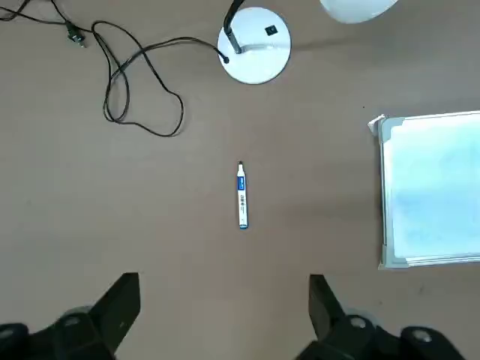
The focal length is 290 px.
The marker lies ahead of the gripper tips, along the gripper axis, by 0.430 meters.
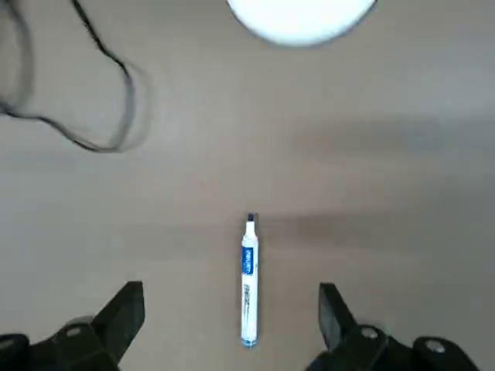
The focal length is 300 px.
The marker lies ahead of the gripper tips, along the gripper axis, by 0.135 meters.
